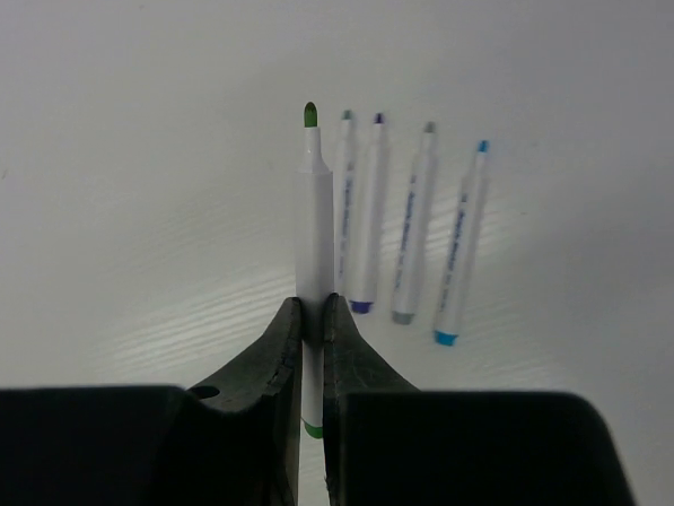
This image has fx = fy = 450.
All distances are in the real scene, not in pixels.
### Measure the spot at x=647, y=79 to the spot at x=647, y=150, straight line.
39 millimeters

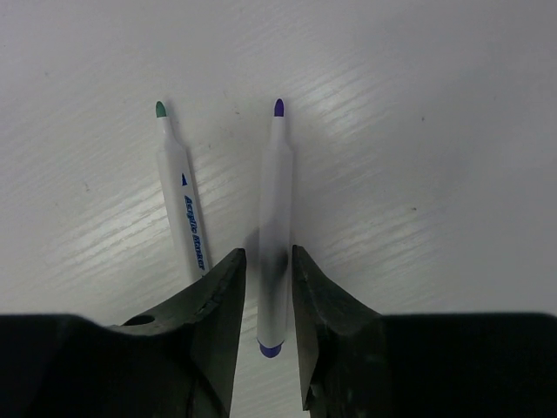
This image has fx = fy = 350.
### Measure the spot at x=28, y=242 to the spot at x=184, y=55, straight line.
109 millimeters

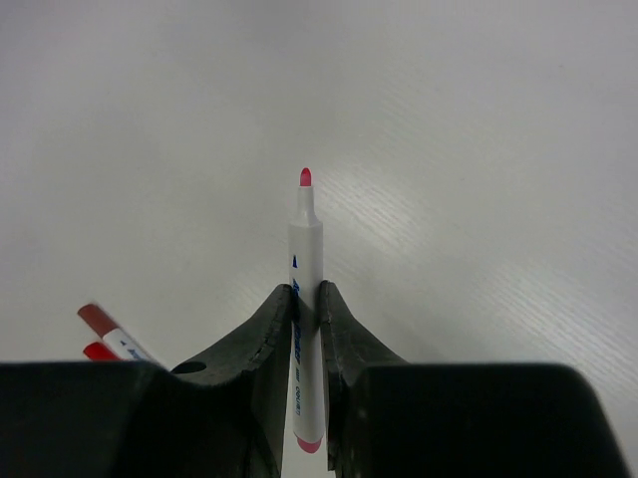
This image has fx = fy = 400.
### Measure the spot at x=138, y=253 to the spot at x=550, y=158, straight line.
269 millimeters

